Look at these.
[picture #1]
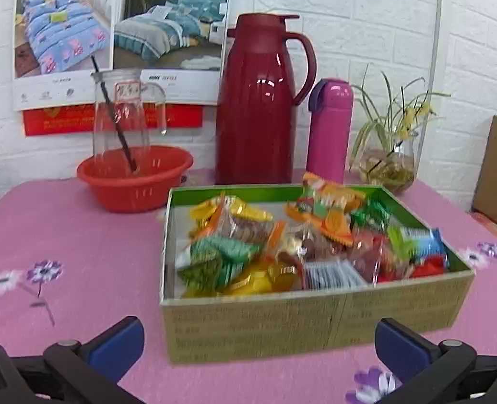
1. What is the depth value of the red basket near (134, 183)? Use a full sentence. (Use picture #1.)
From where the picture was taken, the red basket near (134, 183) is about 45.7cm away.
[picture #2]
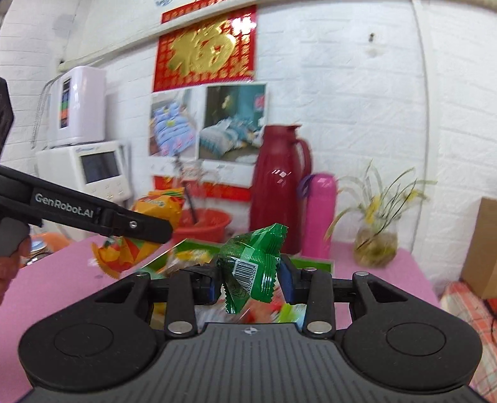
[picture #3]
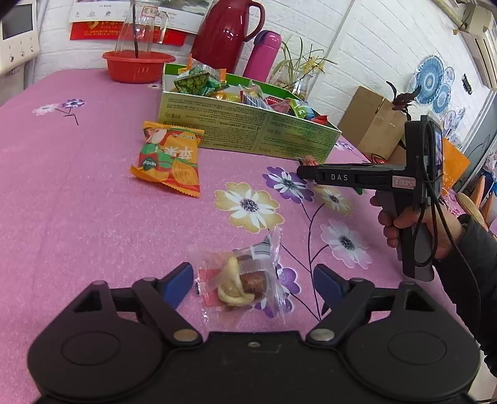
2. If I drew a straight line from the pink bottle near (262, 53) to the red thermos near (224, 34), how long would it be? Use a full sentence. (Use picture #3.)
Taking depth into account, the pink bottle near (262, 53) and the red thermos near (224, 34) are 10.9cm apart.
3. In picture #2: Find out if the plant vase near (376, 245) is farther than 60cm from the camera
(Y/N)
N
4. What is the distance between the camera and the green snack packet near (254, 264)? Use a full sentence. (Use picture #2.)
The depth at the green snack packet near (254, 264) is 11.5cm.
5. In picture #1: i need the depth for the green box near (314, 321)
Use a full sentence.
In camera coordinates, the green box near (314, 321) has a depth of 25.9cm.
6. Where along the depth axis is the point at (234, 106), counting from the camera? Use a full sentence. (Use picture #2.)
Judging by eye, the point at (234, 106) is 59.4cm from the camera.
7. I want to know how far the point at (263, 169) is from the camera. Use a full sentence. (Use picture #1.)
The camera sees the point at (263, 169) at a depth of 57.2cm.
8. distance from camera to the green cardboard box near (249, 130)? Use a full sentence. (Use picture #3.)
The green cardboard box near (249, 130) appears at a camera distance of 28.6cm.
